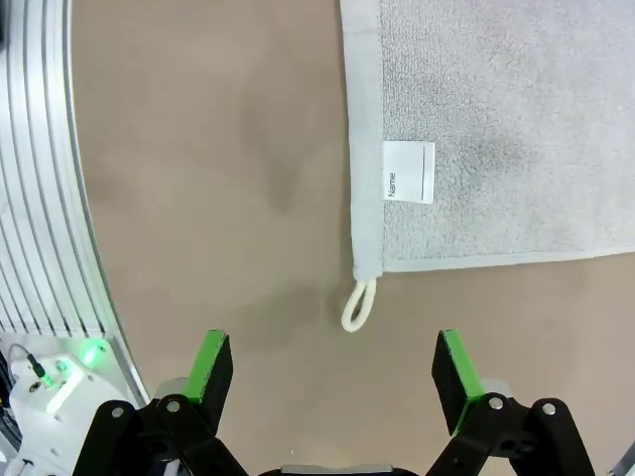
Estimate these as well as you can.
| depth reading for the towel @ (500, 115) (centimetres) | 17 |
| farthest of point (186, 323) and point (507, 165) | point (186, 323) |
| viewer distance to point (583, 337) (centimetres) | 23 |
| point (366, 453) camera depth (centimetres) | 26 |
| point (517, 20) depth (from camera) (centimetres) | 15 |
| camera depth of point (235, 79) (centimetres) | 16 |
